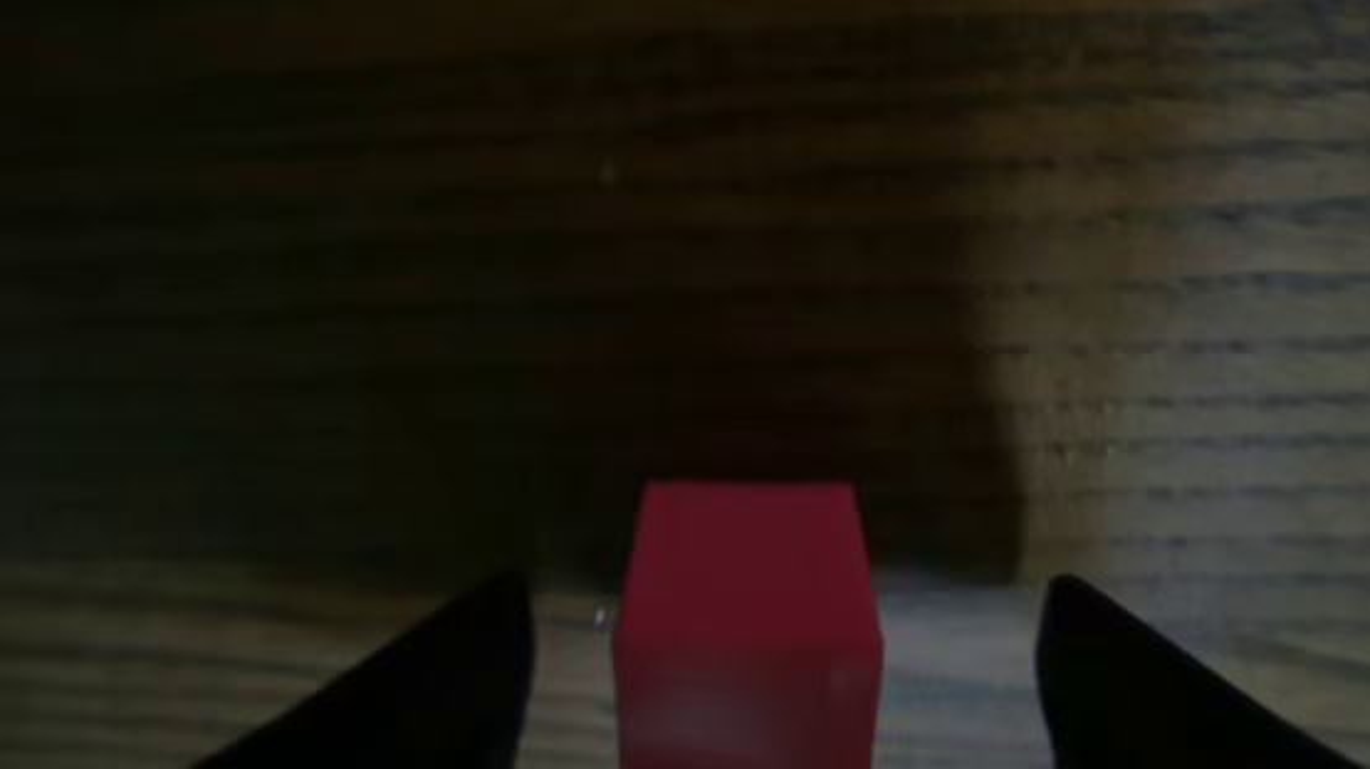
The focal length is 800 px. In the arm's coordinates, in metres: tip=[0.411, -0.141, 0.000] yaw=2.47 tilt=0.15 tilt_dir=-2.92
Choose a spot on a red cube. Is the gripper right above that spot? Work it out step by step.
Red cube: pixel (750, 597)
Going straight down, the gripper lands at: (773, 572)
Error right in the picture: about -0.003 m
Error up in the picture: about 0.015 m (measured in the arm's xy plane; from this camera angle, the point appears below the landing spot)
Picture right, in the arm's axes = (cos(yaw), sin(yaw)) = (cos(2.47), sin(2.47)) = (-0.783, 0.622)
Picture up, in the arm's axes = (-sin(yaw), cos(yaw)) = (-0.622, -0.783)
Move = error right * picture right + error up * picture up = -0.003 * (-0.783, 0.622) + 0.015 * (-0.622, -0.783) = (-0.007, -0.014) m
New position = tip + move = (0.411, -0.141) + (-0.007, -0.014) = (0.404, -0.155) m
Distance to move = sqrt((-0.007)^2 + (-0.014)^2) = 0.016 m
Lined up (within 0.02 m)? 0.016 < 0.02, so yes
